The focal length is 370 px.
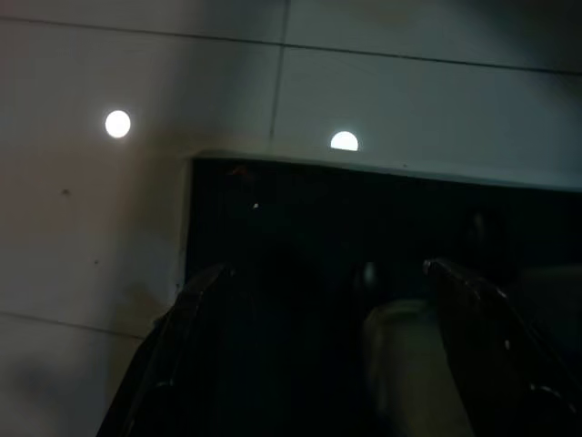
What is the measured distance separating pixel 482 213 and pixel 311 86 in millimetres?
361

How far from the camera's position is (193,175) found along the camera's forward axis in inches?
25.51

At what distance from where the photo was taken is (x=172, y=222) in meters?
0.658

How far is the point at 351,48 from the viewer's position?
0.637m

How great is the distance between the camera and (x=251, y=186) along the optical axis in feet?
2.119

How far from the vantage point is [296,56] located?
2.104 feet

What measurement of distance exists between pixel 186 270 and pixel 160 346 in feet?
1.976

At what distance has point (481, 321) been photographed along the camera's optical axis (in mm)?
82

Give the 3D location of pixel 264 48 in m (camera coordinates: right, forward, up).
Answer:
(-0.052, 0.645, 0.296)

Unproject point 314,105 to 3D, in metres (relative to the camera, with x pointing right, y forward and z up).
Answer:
(0.035, 0.641, 0.196)

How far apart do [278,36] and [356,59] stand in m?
0.142

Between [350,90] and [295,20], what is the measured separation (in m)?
0.157

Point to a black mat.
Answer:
(363,218)

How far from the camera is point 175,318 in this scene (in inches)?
3.19

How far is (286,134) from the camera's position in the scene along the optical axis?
64.5cm
